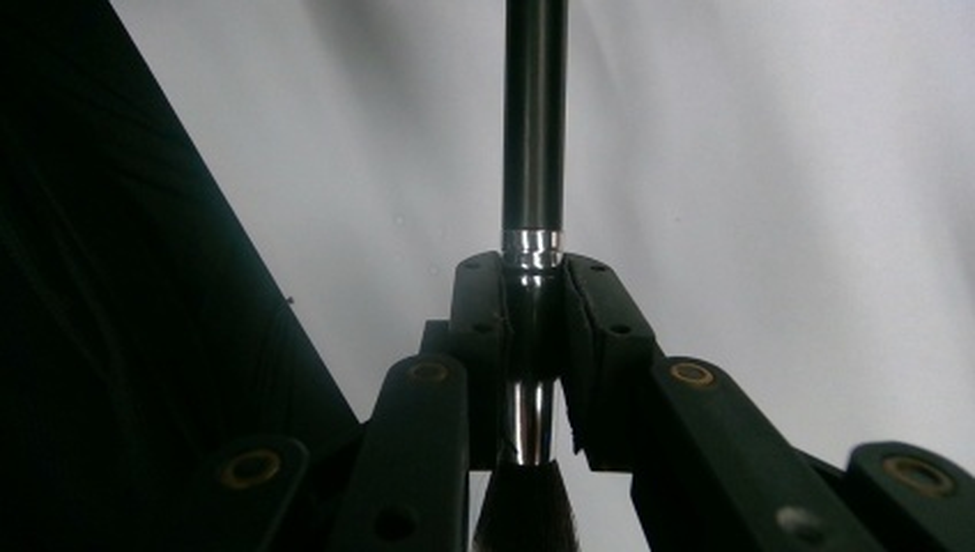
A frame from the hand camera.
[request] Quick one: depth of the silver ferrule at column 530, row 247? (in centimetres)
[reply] Approximately 8.7 centimetres.
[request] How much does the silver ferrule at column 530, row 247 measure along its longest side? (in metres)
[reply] Approximately 0.011 metres.
